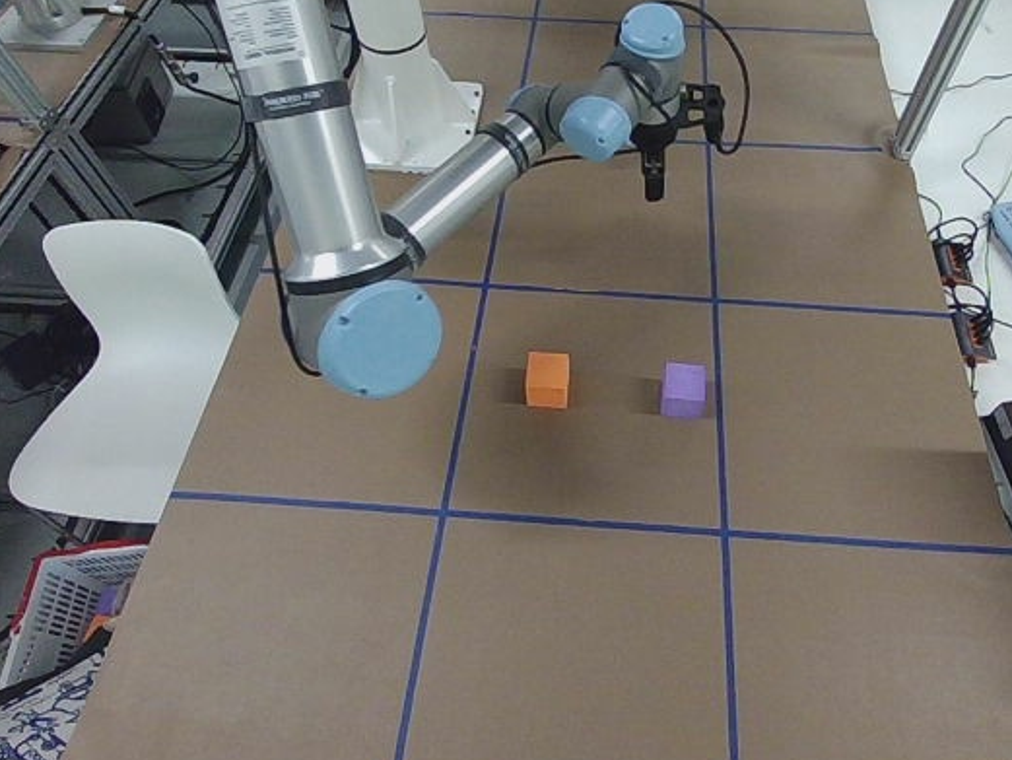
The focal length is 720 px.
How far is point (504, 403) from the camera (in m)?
1.120
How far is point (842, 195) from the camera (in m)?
1.387
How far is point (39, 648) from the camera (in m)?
1.548
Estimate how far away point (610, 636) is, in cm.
92.9
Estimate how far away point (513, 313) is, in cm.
122.0
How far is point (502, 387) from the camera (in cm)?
113.4
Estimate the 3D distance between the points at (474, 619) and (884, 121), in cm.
124.6
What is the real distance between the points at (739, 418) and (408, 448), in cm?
50.5
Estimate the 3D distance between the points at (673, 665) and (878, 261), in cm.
77.6
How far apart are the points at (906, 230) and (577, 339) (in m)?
0.651
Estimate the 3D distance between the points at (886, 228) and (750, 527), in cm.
65.1
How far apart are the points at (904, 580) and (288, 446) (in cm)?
89.6
